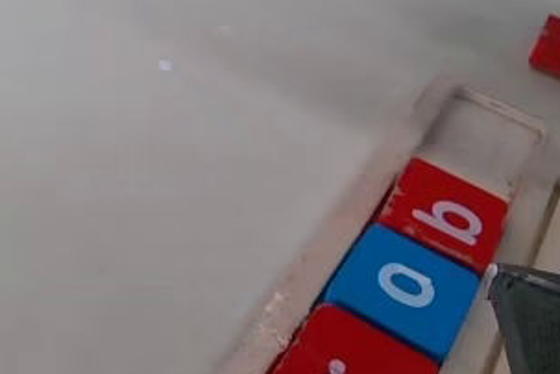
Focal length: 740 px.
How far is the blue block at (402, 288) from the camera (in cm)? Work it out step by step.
True size ≈ 3.1 cm
Opposite edges: (346, 259), (463, 320)
Size in pixels = √((463 - 346)² + (320 - 259)²) = 132 px
Depth = focal length × true size / size in pixels = 740 × 3.1 / 132 = 17.4 cm
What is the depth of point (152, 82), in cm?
23.7
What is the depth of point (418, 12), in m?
0.296
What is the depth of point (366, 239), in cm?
19.1
